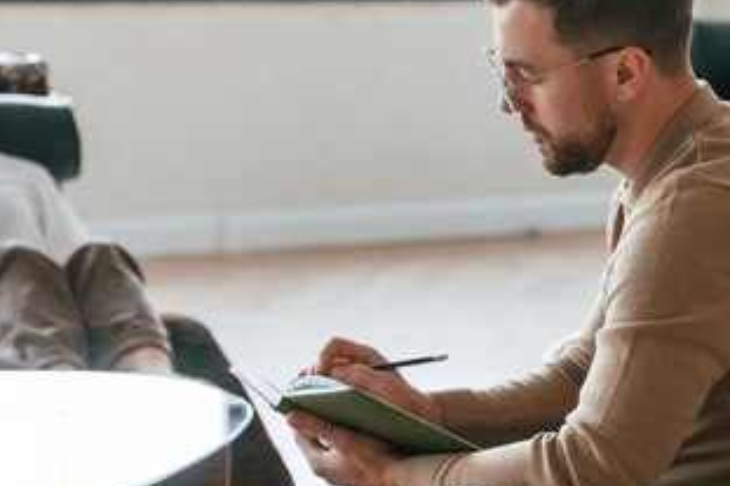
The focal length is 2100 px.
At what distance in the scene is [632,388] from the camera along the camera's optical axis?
83.3 inches

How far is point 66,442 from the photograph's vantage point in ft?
9.58

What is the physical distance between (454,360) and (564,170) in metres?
3.17

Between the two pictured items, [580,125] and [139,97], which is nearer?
[580,125]

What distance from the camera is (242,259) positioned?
269 inches

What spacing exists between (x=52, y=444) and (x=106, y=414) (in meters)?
0.19

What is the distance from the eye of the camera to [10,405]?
10.2ft

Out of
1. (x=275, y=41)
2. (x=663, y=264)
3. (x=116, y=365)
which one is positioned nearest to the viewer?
(x=663, y=264)

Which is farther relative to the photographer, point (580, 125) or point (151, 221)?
point (151, 221)

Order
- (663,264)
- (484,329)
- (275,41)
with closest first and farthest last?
(663,264) < (484,329) < (275,41)

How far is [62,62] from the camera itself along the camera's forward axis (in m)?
6.61

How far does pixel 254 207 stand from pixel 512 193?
39.9 inches

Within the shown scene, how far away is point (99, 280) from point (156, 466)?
1.05 meters

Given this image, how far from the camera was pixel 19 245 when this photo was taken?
3780 mm

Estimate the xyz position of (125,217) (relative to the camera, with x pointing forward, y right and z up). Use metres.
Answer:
(6.81, -0.78, 0.08)

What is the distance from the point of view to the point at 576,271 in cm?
679

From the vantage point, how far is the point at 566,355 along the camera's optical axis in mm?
2647

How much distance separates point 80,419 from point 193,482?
19cm

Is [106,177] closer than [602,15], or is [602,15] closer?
[602,15]

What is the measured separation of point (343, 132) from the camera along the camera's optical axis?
7147mm

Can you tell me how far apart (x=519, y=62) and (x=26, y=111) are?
2.23 m

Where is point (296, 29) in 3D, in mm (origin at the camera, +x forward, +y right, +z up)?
(6985, -226, 707)

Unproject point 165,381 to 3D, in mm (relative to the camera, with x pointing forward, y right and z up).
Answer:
(3299, -314, -218)
